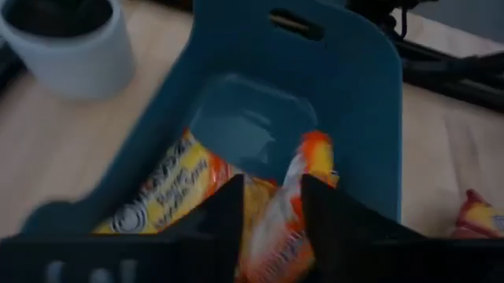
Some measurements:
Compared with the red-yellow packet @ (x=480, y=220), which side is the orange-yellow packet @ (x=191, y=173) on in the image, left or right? Left
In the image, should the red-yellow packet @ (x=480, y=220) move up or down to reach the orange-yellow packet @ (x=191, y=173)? Up
